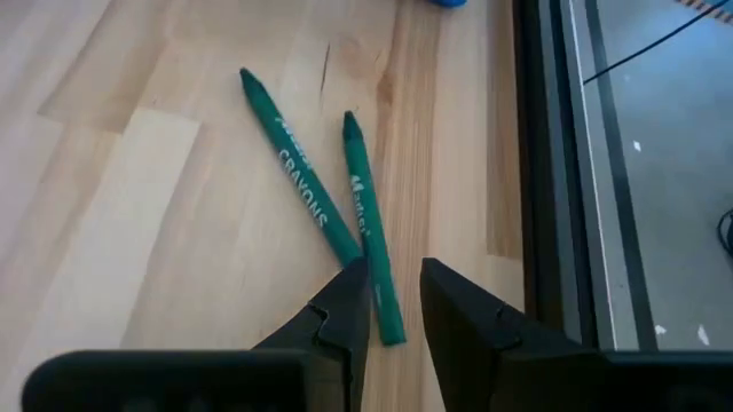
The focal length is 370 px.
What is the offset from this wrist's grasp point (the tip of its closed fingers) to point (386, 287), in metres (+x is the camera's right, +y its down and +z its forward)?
(-0.003, 0.008, 0.016)

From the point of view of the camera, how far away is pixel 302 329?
65 millimetres

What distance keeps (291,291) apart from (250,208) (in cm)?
3.2

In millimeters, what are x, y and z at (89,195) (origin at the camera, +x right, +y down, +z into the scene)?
(-87, -4, 117)

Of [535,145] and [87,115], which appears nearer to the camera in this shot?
[87,115]

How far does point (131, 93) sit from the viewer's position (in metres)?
0.134

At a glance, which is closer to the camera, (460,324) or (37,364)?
(460,324)

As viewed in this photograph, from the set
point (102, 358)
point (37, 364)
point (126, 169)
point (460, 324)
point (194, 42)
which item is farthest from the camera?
point (194, 42)

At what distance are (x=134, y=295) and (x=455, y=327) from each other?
3.66 inches

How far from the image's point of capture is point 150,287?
11.2cm

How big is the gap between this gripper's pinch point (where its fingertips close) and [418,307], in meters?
0.029

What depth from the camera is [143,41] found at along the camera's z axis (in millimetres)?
142

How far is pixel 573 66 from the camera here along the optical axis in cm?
17.5

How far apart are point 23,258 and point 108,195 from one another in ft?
0.090

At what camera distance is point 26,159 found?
4.59 inches

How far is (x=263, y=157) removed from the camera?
5.41 inches

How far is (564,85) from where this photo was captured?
6.71 inches

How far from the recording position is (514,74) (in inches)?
7.44

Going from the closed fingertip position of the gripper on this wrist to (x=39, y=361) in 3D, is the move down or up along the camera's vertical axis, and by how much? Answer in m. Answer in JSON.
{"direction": "down", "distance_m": 0.023}

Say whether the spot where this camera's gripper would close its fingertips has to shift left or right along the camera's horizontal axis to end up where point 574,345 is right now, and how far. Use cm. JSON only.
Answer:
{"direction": "right", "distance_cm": 2.6}

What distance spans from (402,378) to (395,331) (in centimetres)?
1.5

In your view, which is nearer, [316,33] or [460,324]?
[460,324]

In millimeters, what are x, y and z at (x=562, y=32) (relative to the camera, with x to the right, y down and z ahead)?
(100, -87, 184)

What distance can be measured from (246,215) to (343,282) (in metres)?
0.057

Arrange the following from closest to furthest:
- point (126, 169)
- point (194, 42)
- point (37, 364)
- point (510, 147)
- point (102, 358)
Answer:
point (102, 358) → point (37, 364) → point (126, 169) → point (194, 42) → point (510, 147)

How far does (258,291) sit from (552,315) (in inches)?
4.05

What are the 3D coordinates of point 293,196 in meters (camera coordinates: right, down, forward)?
(-0.025, -0.004, 0.135)
